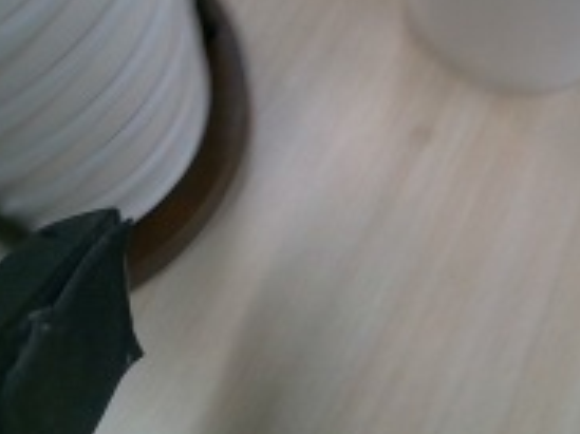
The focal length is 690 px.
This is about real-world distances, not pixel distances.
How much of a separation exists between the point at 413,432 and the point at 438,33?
9.9cm

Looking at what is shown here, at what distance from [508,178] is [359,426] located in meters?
0.071

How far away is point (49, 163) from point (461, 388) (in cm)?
9.8

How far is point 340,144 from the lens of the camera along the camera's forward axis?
0.569 feet

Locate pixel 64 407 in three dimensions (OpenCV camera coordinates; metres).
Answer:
(-0.025, 0.021, 0.077)

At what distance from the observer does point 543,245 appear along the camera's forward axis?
16.3cm

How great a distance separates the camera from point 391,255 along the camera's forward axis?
163 millimetres

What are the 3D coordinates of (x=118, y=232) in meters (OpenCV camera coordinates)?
(-0.022, 0.002, 0.091)

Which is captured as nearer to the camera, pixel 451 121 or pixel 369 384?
pixel 369 384

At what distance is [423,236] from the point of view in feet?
0.541

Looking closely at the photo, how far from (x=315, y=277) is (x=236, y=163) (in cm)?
3.3

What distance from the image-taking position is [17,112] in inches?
3.92

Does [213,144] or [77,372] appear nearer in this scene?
[77,372]

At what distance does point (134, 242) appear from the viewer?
0.152 meters

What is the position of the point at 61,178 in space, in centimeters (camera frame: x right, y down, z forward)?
(-3.9, -0.7, 11.9)

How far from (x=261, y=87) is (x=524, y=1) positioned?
0.068 metres

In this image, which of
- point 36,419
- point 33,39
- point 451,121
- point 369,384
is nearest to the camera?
point 36,419

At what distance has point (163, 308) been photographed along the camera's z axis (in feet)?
0.524

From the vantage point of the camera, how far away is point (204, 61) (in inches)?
6.34

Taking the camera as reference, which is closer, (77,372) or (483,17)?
(77,372)

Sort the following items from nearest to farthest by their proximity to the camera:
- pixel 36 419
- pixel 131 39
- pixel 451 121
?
pixel 36 419 → pixel 131 39 → pixel 451 121

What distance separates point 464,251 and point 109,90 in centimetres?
9.1

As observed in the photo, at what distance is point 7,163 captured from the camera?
0.350 feet
